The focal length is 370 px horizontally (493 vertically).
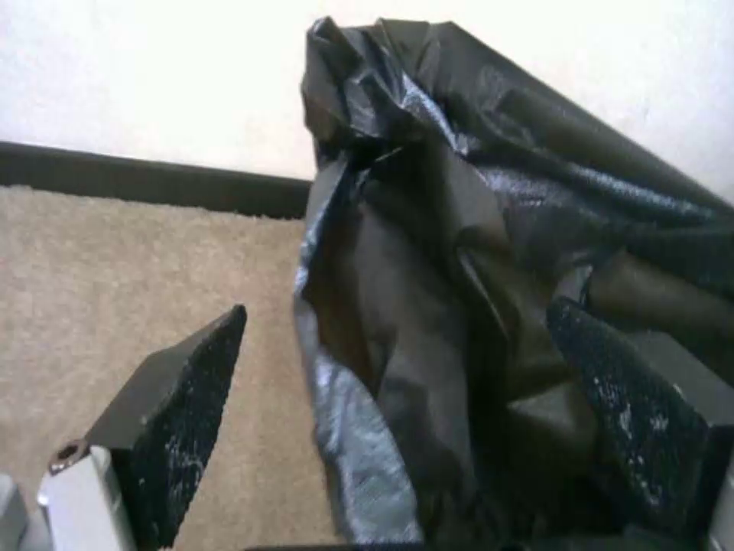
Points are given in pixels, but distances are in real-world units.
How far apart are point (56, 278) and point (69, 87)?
0.552 feet

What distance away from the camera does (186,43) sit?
1.312 ft

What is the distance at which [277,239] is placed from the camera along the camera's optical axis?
1.772ft

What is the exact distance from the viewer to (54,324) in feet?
1.364

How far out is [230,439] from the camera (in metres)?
0.389

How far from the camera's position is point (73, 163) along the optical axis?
479mm

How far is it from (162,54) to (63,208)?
0.232m

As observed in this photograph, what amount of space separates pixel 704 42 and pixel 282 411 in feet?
1.971

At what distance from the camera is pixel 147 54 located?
0.403m

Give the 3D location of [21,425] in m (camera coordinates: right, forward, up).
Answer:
(-0.333, 0.359, -0.105)

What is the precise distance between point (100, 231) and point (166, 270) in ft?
0.336

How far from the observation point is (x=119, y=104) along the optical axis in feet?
1.437

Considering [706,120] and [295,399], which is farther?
[706,120]

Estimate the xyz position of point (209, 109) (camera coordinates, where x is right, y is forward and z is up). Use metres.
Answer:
(-0.190, 0.451, 0.157)

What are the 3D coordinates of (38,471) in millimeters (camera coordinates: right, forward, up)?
(-302, 343, -132)

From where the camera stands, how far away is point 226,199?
0.534 meters

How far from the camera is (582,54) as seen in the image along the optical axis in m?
0.443

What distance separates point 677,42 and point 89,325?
737 mm

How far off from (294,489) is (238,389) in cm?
10.6

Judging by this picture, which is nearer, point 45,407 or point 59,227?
point 45,407

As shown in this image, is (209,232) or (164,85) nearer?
(164,85)
